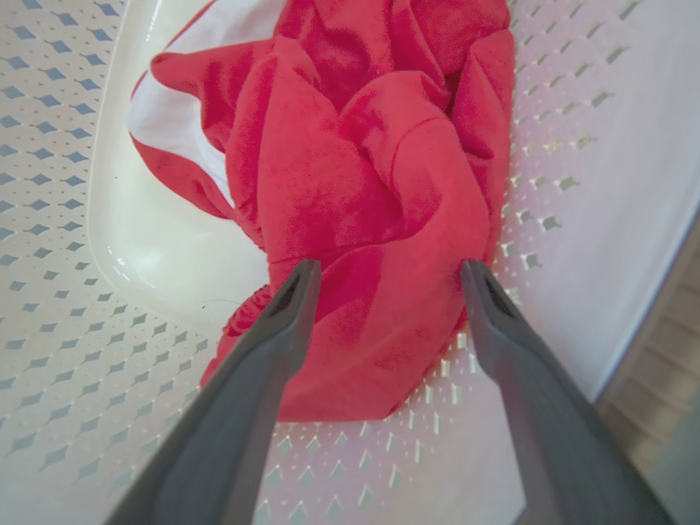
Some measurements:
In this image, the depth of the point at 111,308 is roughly 20.5 cm.
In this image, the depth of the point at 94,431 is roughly 15.0 cm.
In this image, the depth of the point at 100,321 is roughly 19.6 cm.
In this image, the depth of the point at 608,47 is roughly 9.4 cm.
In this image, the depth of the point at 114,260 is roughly 21.2 cm.
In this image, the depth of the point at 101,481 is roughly 13.3 cm.
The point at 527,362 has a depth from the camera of 7.3 cm.
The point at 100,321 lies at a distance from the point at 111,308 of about 1.1 cm.
